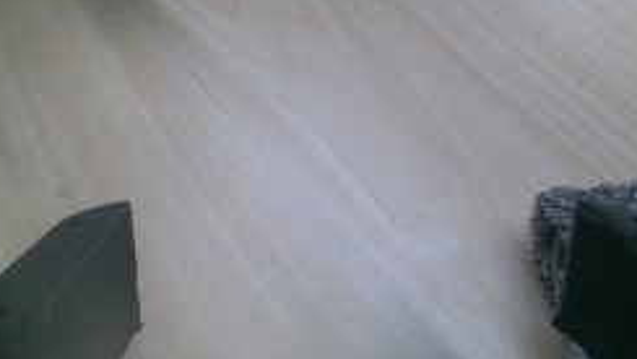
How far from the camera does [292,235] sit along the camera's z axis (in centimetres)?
17.0

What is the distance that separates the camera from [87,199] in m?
0.18

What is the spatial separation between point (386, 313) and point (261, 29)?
121 mm

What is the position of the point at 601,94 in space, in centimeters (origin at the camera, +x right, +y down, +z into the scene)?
(9.3, -2.8, 18.9)

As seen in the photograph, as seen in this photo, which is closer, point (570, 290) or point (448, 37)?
point (570, 290)

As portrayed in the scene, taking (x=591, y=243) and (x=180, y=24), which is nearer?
(x=591, y=243)

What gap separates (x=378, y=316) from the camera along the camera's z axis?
0.15 meters

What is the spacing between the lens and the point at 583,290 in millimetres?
89

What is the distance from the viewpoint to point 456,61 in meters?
0.20

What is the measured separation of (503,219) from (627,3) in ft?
0.34

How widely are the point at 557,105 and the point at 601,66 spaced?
0.94 inches

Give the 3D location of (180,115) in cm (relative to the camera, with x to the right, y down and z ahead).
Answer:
(-4.9, -2.2, 19.9)

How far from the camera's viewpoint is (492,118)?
0.613 ft

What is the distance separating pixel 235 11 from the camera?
0.23 meters

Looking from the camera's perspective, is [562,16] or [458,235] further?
[562,16]

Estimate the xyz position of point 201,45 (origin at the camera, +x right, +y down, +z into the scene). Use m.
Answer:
(-0.045, -0.051, 0.217)

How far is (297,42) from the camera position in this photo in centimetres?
21.3

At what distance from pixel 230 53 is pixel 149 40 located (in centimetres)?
3.5

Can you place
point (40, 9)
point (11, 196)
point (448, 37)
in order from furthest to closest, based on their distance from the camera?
point (40, 9) > point (448, 37) > point (11, 196)

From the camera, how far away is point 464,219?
0.552 ft

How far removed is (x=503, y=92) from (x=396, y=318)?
8.7cm

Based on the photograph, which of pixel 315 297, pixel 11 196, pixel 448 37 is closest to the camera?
pixel 315 297

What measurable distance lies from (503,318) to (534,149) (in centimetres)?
5.7
